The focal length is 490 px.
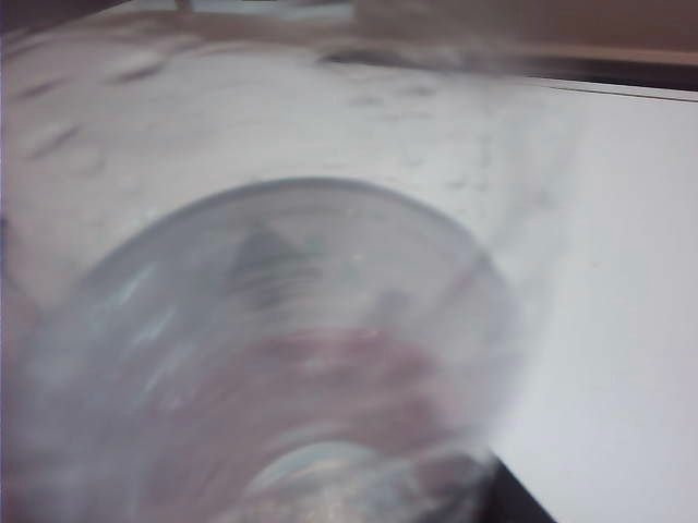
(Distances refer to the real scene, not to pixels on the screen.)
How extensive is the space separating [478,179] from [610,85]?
0.168 m

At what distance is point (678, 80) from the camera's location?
1.267 ft

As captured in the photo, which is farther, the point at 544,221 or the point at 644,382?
the point at 544,221

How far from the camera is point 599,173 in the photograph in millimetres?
300

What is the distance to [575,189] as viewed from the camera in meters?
0.292

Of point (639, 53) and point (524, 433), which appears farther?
point (639, 53)

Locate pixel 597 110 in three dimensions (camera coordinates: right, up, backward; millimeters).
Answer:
(175, 108, -362)

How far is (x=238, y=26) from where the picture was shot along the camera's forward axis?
25.68 inches

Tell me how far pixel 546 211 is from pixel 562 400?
123 millimetres

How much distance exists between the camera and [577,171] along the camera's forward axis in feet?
1.002

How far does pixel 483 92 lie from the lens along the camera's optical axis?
1.347 ft

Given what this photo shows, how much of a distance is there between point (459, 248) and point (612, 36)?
311mm

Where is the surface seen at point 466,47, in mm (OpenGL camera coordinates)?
(111, 212, -496)

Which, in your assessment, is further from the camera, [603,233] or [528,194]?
[528,194]

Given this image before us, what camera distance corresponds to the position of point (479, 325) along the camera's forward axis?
0.227 m

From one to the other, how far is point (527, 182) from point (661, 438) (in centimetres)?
17.0

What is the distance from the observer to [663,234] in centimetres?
25.3
